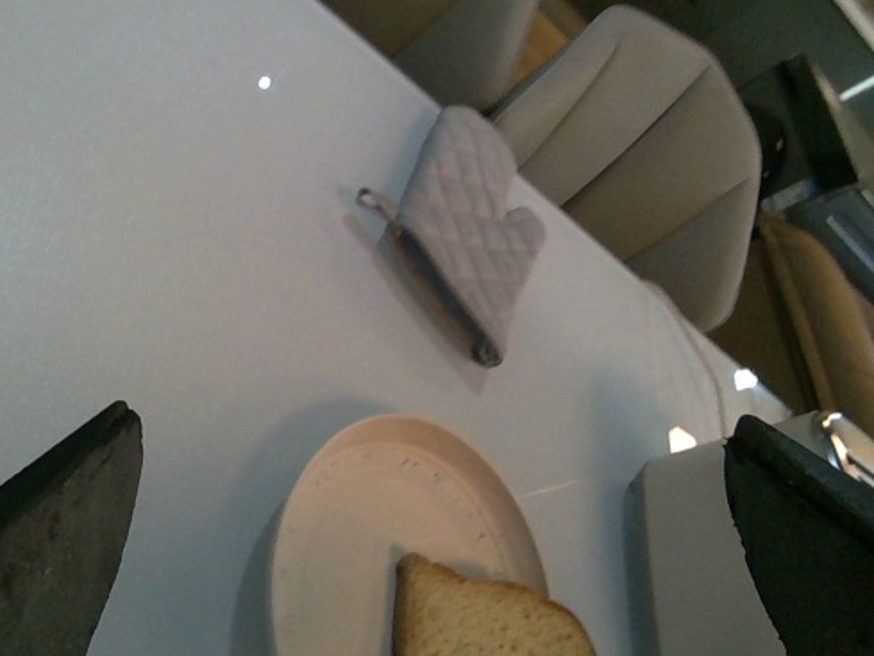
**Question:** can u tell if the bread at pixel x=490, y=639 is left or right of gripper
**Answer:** right

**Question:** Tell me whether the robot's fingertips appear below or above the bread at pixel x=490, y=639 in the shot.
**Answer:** above

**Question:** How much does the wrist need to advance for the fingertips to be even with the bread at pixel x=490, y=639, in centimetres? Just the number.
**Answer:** 17.3

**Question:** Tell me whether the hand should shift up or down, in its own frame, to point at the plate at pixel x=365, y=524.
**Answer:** down

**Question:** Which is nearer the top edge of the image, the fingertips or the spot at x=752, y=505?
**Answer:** the fingertips

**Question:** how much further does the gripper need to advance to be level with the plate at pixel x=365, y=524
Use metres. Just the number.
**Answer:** 0.218

